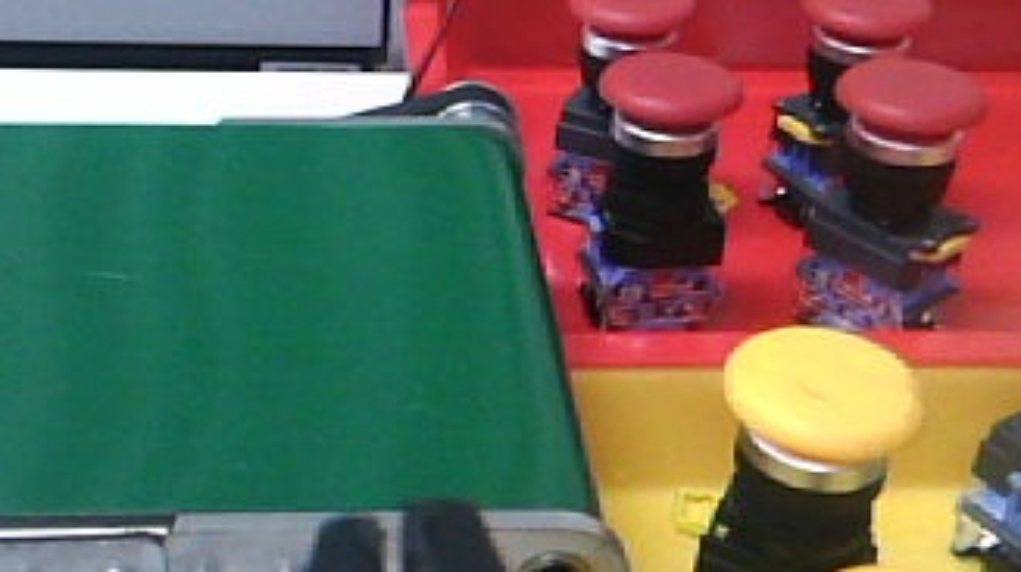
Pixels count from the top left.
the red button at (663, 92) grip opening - 0.037 m
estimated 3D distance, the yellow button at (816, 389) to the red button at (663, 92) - 0.129 m
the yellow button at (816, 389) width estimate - 0.036 m
